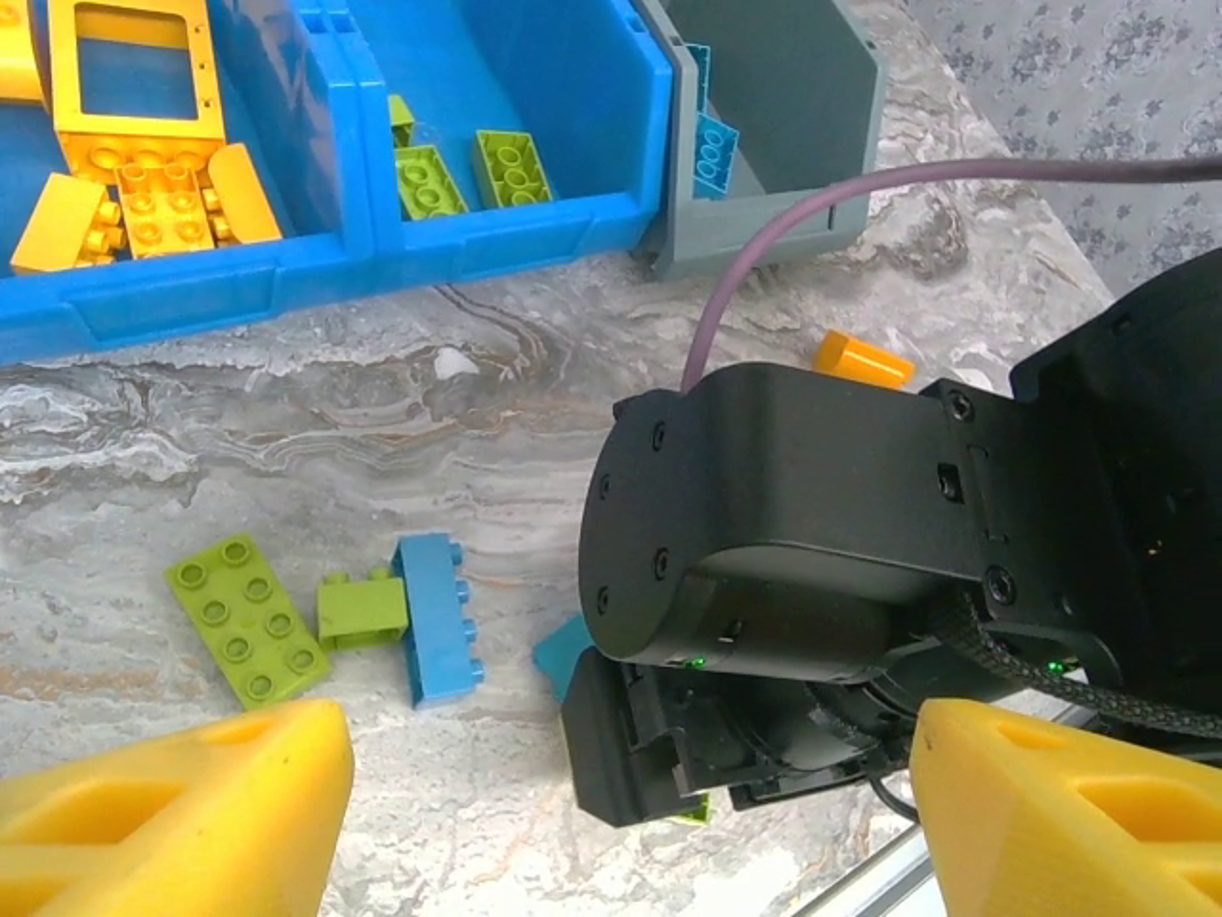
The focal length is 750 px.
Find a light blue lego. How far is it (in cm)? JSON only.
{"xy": [443, 669], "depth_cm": 28.0}
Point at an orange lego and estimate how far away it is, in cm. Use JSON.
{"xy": [73, 230], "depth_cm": 29.5}
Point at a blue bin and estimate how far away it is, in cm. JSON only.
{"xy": [569, 71], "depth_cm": 40.4}
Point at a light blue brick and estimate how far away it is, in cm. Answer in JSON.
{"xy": [558, 654], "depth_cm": 31.2}
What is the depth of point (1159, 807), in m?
0.069
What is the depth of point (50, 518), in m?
0.280
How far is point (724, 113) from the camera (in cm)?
52.8
